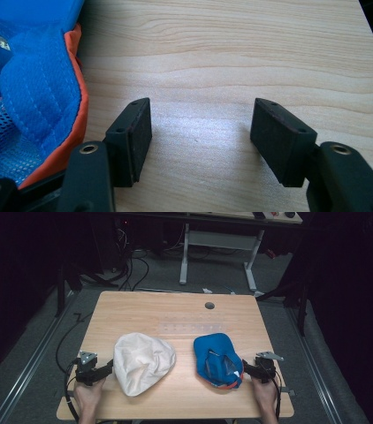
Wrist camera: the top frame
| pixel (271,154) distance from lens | 0.079 meters |
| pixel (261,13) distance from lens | 0.164 meters |
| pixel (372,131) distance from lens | 0.116 meters |
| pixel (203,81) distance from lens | 0.129 meters |
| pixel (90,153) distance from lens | 0.060 meters |
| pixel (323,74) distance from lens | 0.135 meters |
